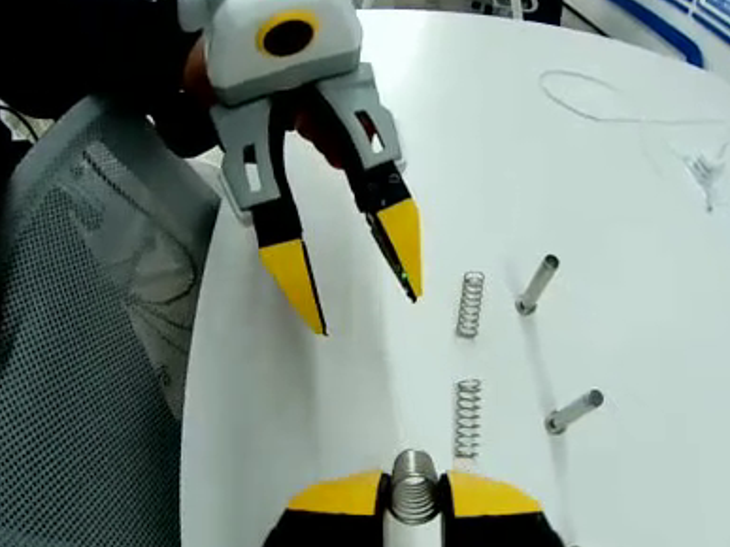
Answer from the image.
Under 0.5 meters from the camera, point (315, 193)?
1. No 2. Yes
2
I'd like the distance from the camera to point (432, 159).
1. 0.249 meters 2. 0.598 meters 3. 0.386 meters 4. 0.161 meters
3
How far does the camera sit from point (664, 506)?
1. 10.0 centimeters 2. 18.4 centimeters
2
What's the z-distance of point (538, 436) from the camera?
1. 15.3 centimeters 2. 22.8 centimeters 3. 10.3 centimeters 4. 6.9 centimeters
2
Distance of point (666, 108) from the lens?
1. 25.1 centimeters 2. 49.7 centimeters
2
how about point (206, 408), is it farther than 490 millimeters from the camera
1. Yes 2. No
2
